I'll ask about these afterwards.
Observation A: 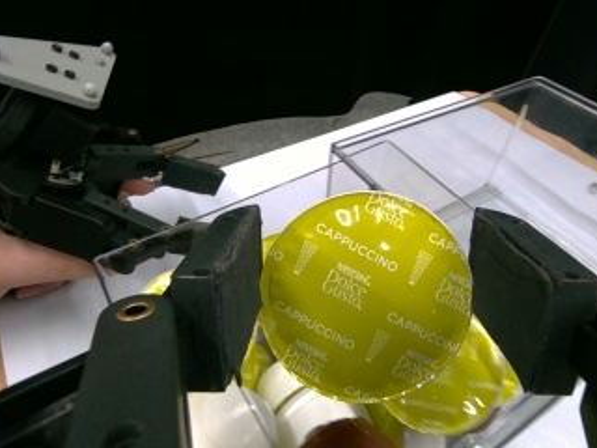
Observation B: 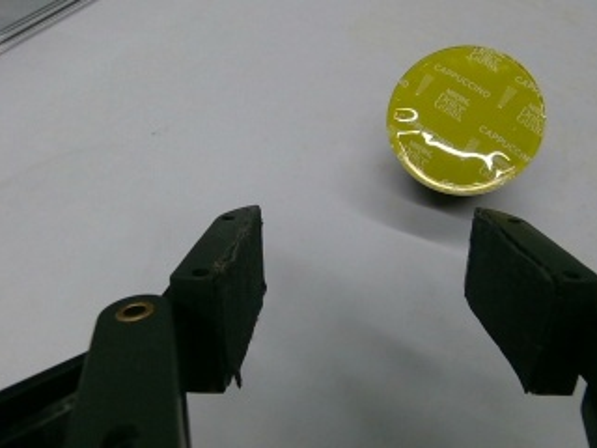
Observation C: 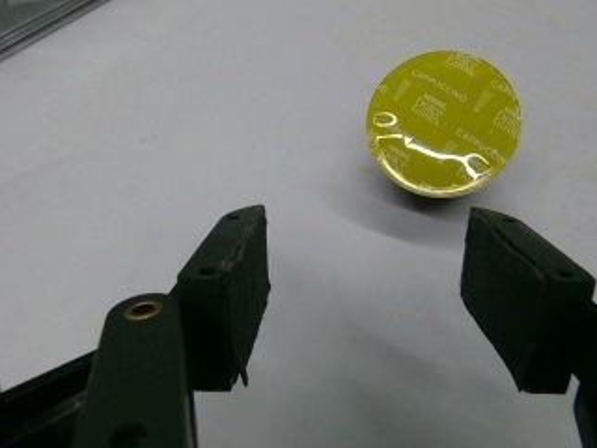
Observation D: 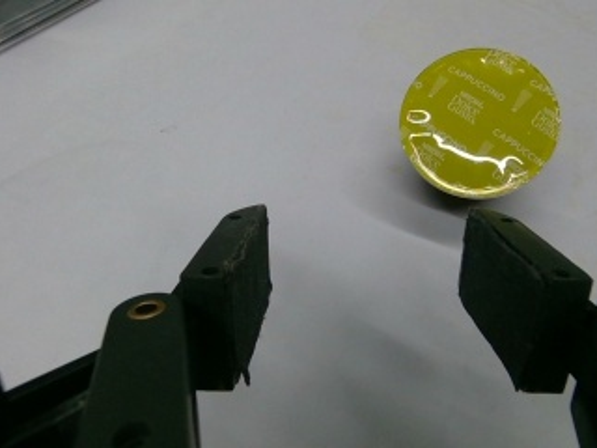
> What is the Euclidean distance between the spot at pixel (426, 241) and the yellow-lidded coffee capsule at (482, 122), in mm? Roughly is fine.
47
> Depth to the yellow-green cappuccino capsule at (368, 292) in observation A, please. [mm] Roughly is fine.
85
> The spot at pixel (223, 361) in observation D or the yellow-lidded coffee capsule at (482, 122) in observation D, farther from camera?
yellow-lidded coffee capsule at (482, 122) in observation D
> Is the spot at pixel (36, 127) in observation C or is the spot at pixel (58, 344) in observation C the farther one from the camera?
spot at pixel (36, 127) in observation C
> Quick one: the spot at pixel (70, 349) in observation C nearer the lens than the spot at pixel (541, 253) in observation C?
No.
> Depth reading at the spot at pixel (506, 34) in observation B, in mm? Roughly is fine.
235
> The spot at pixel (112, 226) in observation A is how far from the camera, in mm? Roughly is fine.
203
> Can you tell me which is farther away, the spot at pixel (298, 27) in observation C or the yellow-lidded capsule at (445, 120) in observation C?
spot at pixel (298, 27) in observation C
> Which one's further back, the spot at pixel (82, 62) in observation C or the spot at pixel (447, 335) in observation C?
spot at pixel (82, 62) in observation C
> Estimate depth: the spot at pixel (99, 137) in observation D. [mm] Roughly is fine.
201
